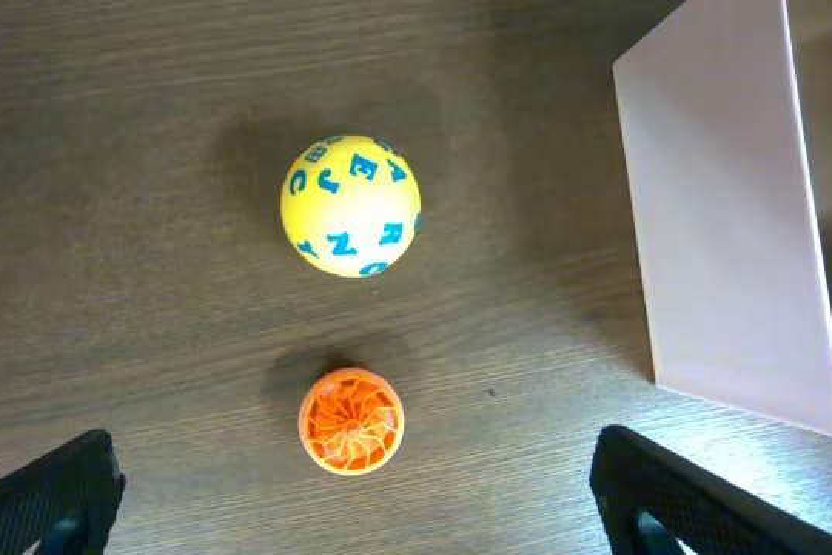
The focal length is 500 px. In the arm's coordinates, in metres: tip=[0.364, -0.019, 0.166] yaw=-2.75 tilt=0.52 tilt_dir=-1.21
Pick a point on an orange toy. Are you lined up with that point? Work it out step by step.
Orange toy: at (350, 421)
Going straight down, the gripper lands at: (351, 367)
Offset right in the picture ~ 0.000 m
Offset up in the picture ~ -0.025 m
Picture right, in the arm's axes = (cos(yaw), sin(yaw)) = (cos(-2.75), sin(-2.75)) = (-0.924, -0.382)
Picture up, in the arm's axes = (-sin(yaw), cos(yaw)) = (0.382, -0.924)
Move = offset right * picture right + offset up * picture up = 0.000 * (-0.924, -0.382) + (-0.025) * (0.382, -0.924) = (-0.010, 0.023) m
Target = tip + move = (0.364, -0.019) + (-0.010, 0.023) = (0.354, 0.004) m
Length of the move = sqrt((-0.010)**2 + 0.023**2) = 0.025 m
Lined up (within 0.02 m)? 0.025 >= 0.02, so no
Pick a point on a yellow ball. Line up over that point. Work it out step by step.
Yellow ball: at (350, 198)
Going straight down, the gripper lands at: (351, 367)
Offset right in the picture ~ -0.001 m
Offset up in the picture ~ 0.075 m
Picture right, in the arm's axes = (cos(yaw), sin(yaw)) = (cos(-2.75), sin(-2.75)) = (-0.924, -0.382)
Picture up, in the arm's axes = (-sin(yaw), cos(yaw)) = (0.382, -0.924)
Move = offset right * picture right + offset up * picture up = -0.001 * (-0.924, -0.382) + 0.075 * (0.382, -0.924) = (0.030, -0.069) m
Target = tip + move = (0.364, -0.019) + (0.030, -0.069) = (0.394, -0.088) m
Length of the move = sqrt(0.030**2 + (-0.069)**2) = 0.075 m
Lined up before the move (within 0.02 m)? 0.075 >= 0.02, so no
